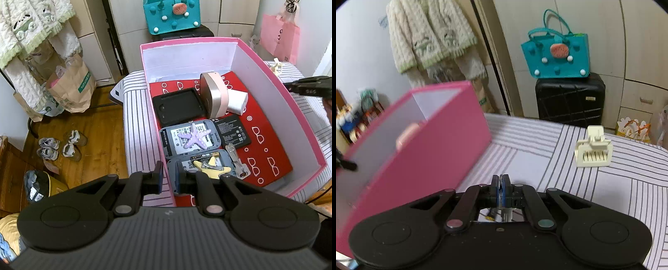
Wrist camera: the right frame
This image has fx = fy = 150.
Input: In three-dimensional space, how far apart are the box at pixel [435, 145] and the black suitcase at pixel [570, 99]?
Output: about 67.7 cm
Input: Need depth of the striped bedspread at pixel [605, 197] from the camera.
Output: about 15.0 cm
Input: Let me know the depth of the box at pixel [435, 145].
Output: about 17.5 cm
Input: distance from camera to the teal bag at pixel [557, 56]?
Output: about 56.8 cm
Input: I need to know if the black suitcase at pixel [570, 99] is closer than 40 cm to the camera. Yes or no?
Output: no
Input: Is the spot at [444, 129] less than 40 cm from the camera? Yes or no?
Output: yes
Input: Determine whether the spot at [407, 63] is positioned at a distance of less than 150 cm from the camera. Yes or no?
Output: yes
